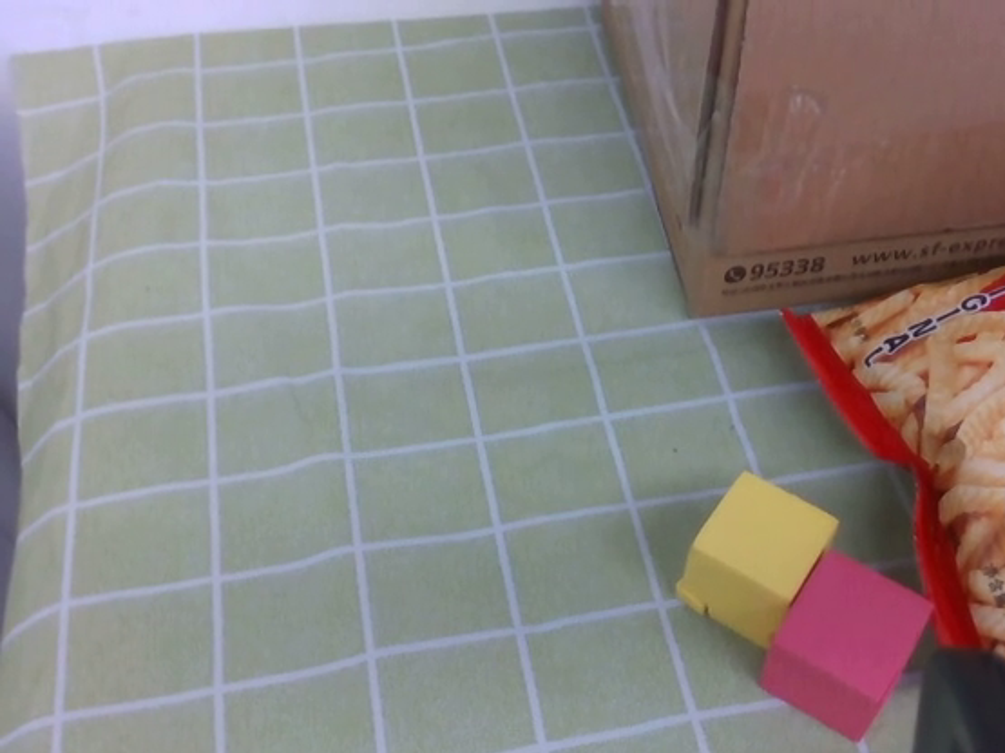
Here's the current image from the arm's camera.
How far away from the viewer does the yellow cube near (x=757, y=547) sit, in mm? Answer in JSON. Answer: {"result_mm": 338}
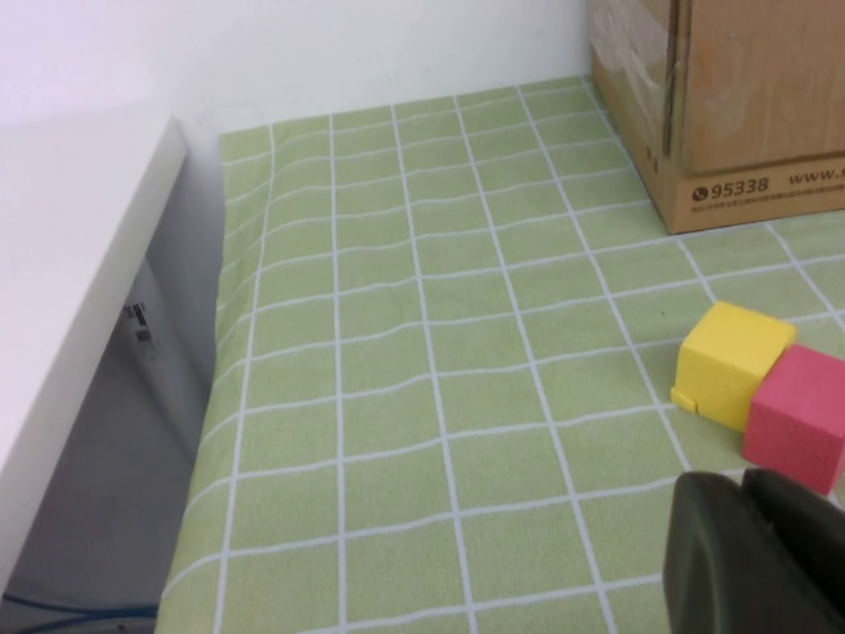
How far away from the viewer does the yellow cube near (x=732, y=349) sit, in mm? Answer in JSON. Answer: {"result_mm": 327}
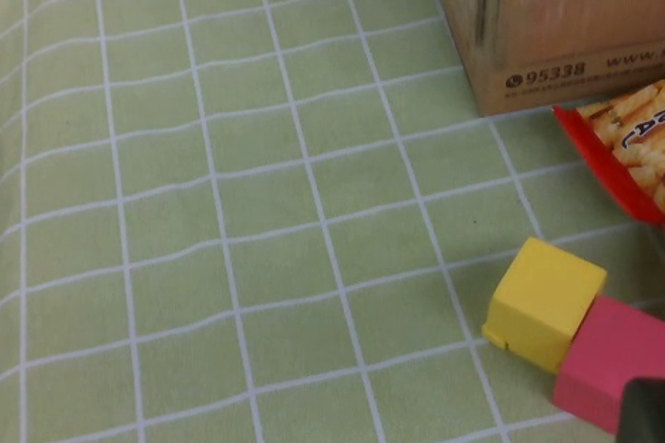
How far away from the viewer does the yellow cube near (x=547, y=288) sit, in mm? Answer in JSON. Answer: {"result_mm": 344}
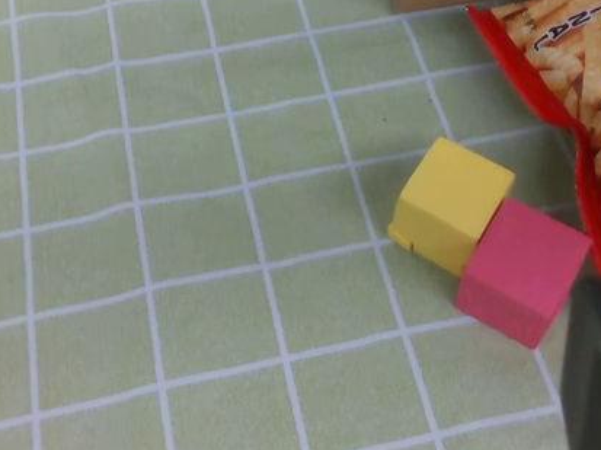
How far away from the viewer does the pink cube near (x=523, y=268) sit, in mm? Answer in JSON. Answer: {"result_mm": 325}
